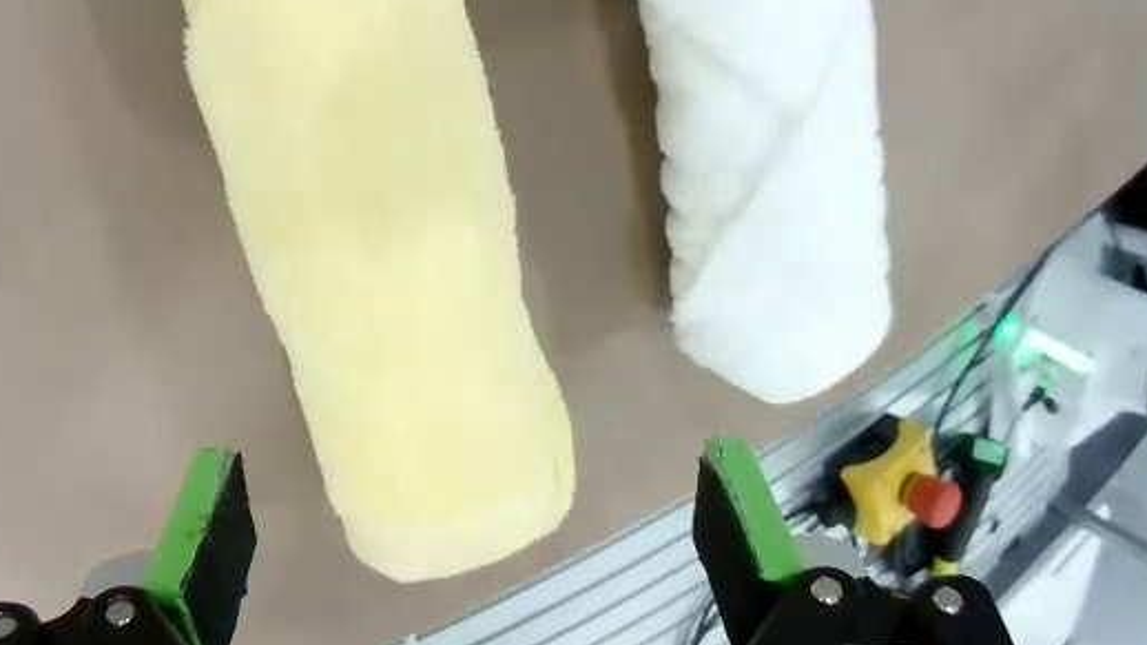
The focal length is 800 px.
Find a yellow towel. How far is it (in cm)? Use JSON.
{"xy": [364, 180], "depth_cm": 19.5}
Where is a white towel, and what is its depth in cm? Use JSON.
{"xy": [751, 72], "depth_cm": 22.7}
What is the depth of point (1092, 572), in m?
0.853
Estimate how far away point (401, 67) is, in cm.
19.1
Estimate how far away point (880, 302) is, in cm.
26.5
